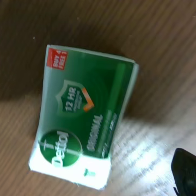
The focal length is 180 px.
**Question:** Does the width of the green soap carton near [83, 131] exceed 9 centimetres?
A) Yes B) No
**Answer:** B)

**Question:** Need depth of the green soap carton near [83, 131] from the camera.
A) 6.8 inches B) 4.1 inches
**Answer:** B)

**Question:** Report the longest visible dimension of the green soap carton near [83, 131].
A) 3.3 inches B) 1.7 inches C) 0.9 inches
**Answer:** A)

